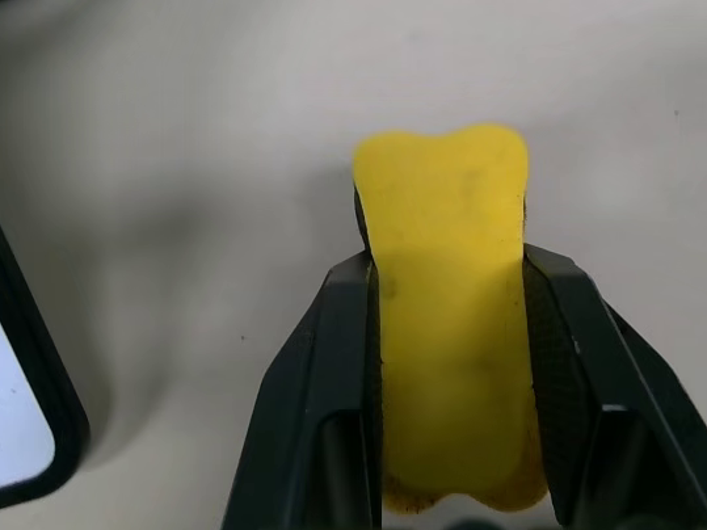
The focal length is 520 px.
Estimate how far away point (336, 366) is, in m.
0.065
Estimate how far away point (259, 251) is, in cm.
13.1
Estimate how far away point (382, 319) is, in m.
0.086
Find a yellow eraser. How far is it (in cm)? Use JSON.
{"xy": [447, 259], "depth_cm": 9.0}
